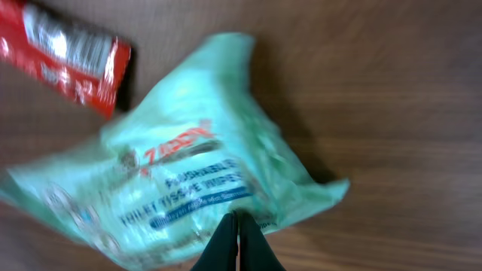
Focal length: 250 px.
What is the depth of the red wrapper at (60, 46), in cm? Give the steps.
Real size ≈ 2.7 cm
Opposite edges: (46, 82), (70, 22)
Size in the image = √((70 - 46)² + (82 - 22)²) = 65 px
Distance = focal length · real size / size in the image = 250 · 2.7 / 65 = 10.4 cm
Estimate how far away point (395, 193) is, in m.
0.098
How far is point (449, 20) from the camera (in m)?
0.071
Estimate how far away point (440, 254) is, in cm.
10.5
